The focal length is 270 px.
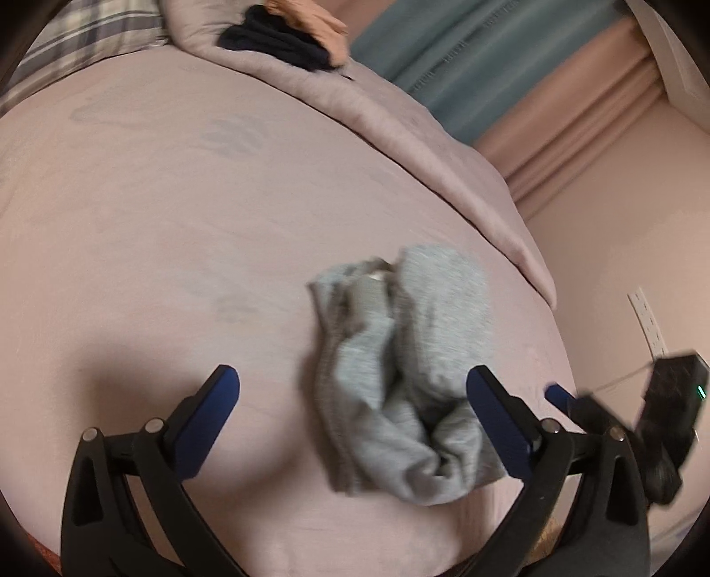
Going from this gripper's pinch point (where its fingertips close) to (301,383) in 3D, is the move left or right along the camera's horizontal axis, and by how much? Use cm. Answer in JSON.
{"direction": "left", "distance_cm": 4.0}

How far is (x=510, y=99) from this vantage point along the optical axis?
992 millimetres

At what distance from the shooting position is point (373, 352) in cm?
19.3

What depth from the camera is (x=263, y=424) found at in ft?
0.516

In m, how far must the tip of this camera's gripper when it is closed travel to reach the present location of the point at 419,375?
0.070

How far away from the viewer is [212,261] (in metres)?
0.199

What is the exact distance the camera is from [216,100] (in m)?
0.313

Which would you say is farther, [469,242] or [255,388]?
[469,242]

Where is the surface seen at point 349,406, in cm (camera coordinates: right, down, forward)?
(-0.4, 7.5, 16.5)

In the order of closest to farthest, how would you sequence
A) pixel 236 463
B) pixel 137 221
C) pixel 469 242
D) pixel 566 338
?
pixel 236 463 < pixel 137 221 < pixel 469 242 < pixel 566 338

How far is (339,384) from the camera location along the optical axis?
6.86 inches

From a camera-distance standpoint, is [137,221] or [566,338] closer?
[137,221]

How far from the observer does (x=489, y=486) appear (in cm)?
24.5

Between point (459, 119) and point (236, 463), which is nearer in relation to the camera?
point (236, 463)

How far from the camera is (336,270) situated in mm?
274

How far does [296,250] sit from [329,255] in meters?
0.041

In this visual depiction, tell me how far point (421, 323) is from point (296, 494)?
0.151 meters

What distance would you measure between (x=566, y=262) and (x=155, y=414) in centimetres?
176.3

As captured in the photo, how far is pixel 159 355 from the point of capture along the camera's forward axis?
139 mm

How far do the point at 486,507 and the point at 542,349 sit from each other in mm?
536

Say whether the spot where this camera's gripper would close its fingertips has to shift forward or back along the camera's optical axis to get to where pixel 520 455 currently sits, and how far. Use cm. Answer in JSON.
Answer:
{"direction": "back", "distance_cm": 6.7}

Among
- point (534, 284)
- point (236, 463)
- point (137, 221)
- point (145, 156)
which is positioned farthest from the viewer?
point (534, 284)

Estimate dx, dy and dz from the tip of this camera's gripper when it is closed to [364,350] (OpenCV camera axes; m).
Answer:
(0.006, 0.008, 0.061)

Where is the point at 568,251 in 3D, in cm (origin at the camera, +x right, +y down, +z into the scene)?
(125.2, -23.5, 123.4)

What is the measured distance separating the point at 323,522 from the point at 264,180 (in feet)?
1.107

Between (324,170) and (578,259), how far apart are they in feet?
5.033

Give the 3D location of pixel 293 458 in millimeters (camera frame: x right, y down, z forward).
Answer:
(-41, 112, 154)
